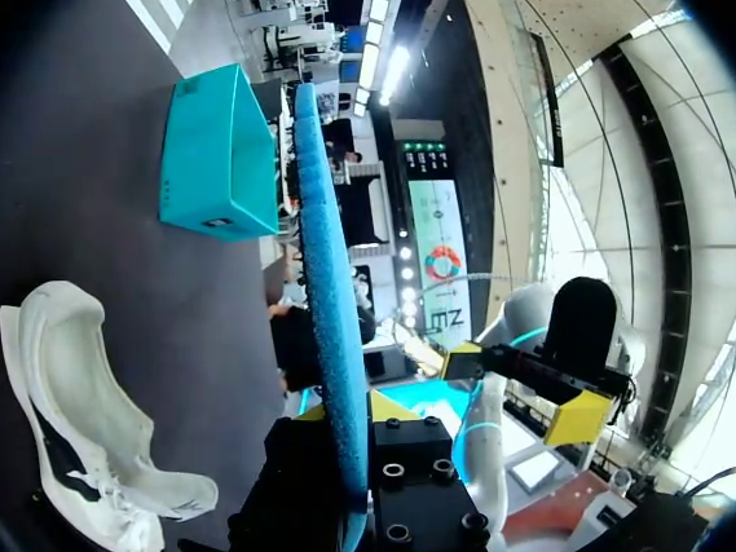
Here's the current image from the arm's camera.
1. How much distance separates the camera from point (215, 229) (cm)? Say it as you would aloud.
fifty centimetres
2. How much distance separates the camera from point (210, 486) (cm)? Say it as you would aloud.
thirteen centimetres
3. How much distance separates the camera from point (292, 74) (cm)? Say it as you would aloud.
four hundred twenty-eight centimetres
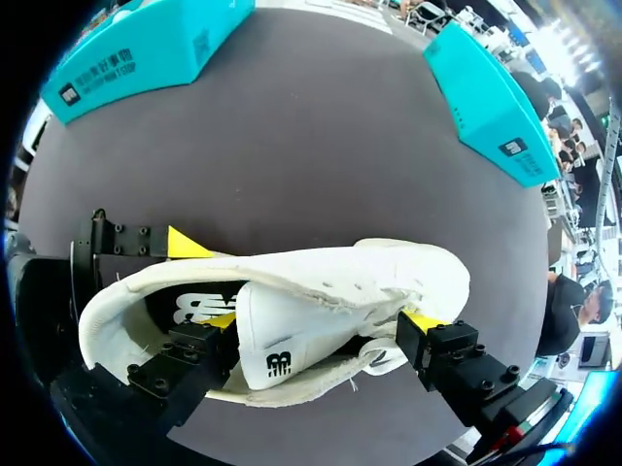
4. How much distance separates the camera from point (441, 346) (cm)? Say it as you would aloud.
six centimetres
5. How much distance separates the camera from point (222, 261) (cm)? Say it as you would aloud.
eight centimetres
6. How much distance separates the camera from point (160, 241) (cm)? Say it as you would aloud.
ten centimetres
